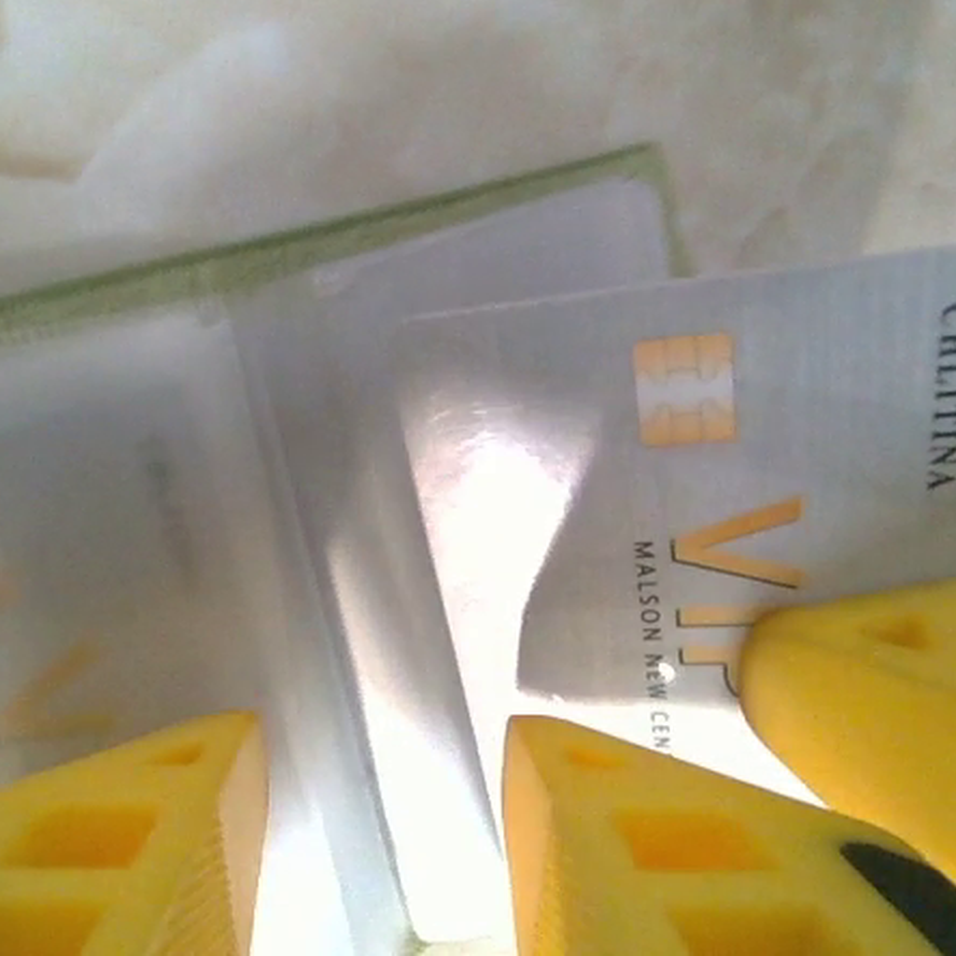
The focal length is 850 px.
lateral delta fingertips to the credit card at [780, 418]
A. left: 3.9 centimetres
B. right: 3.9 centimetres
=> B. right: 3.9 centimetres
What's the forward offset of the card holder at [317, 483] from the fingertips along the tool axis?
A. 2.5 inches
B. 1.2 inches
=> B. 1.2 inches
